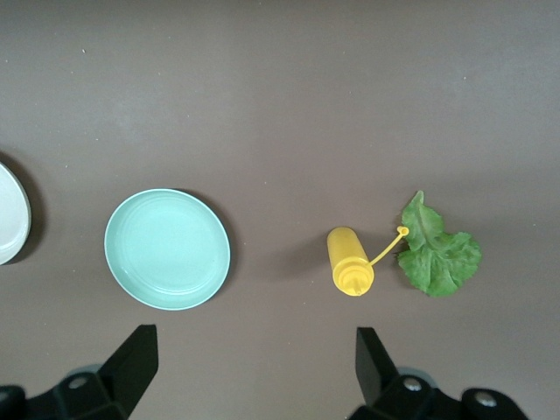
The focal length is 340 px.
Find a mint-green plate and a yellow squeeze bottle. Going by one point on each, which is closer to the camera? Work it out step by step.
Mint-green plate: at (166, 241), depth ≈ 53.8 cm
Yellow squeeze bottle: at (351, 264), depth ≈ 38.6 cm
Depths: 38.6 < 53.8
Closer to the camera: yellow squeeze bottle
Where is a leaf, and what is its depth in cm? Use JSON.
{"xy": [440, 260], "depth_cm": 51.7}
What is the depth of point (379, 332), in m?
0.561
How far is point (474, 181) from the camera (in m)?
0.497
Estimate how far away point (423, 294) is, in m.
0.542
